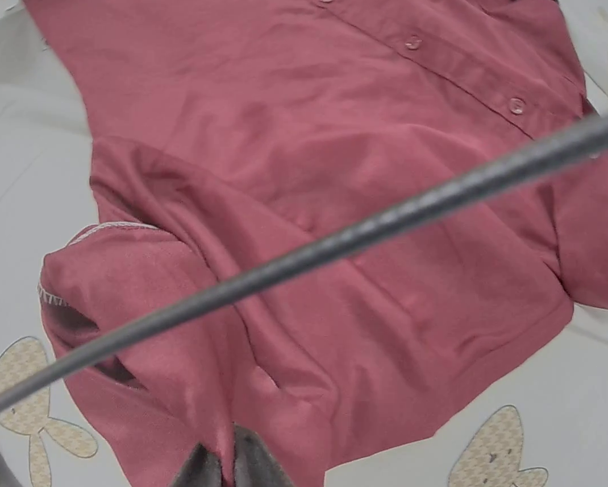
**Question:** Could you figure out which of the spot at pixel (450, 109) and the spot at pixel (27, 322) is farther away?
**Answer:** Between the spot at pixel (450, 109) and the spot at pixel (27, 322), the more distant from the lens is the spot at pixel (450, 109).

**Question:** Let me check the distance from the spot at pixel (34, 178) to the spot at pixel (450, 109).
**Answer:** Straight-line distance, the spot at pixel (34, 178) to the spot at pixel (450, 109): 28.6 centimetres.

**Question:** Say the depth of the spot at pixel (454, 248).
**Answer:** The spot at pixel (454, 248) is at a depth of 15.1 centimetres.

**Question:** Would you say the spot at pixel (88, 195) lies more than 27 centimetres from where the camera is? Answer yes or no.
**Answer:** No.

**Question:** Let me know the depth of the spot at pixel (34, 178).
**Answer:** Relative to the camera, the spot at pixel (34, 178) sits at a depth of 13.6 centimetres.

